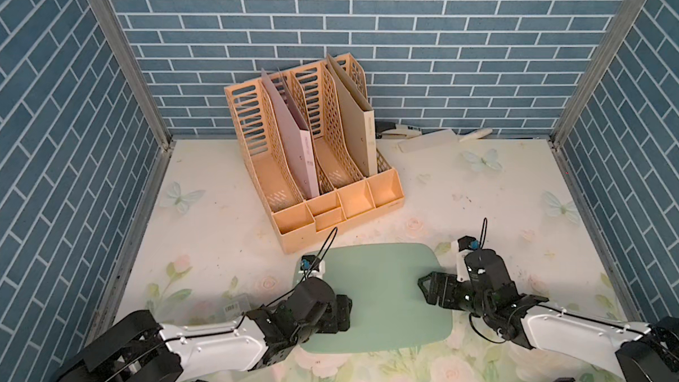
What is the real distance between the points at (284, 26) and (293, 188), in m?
0.41
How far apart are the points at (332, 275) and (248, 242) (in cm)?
22.5
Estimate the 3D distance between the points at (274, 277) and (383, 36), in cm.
63.4
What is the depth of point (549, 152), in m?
1.22
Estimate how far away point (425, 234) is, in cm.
103.0
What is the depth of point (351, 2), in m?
0.95
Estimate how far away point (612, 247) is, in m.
1.05
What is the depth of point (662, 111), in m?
0.87
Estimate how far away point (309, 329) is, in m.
0.72
